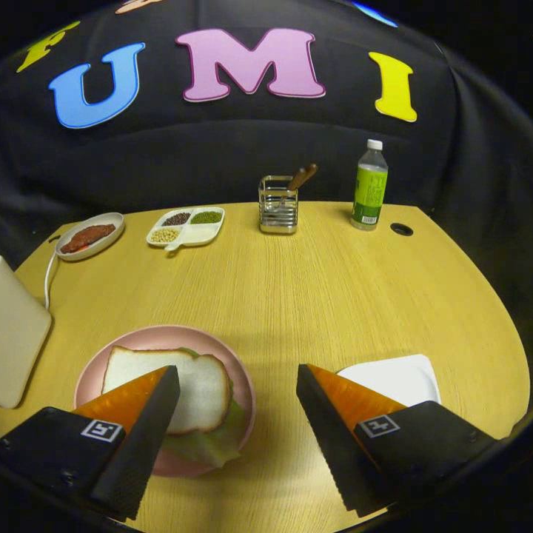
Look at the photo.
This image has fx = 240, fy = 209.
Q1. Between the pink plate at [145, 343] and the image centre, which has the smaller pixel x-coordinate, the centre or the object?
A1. the object

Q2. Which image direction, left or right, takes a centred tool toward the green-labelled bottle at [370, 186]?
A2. right

